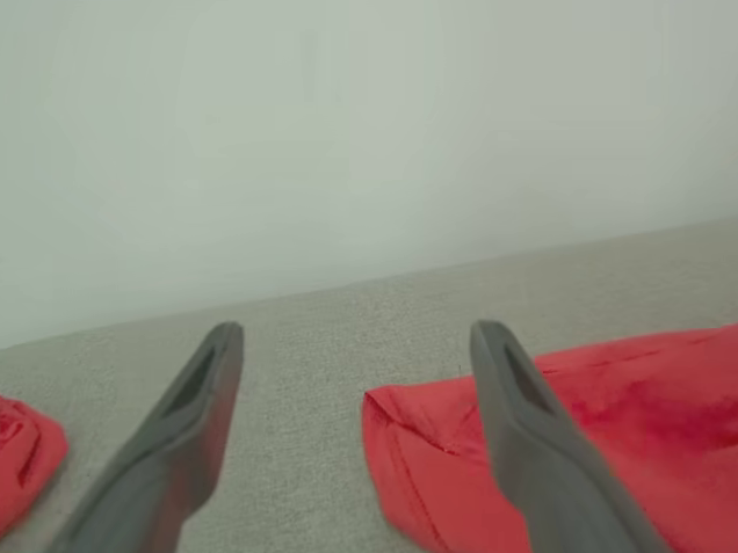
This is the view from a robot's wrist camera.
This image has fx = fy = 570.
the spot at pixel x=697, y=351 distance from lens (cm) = 23.9
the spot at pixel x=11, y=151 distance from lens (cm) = 44.7
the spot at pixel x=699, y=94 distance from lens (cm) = 52.2
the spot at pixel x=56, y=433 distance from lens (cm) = 25.6
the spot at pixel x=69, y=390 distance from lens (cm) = 31.9
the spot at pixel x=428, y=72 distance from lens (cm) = 47.7
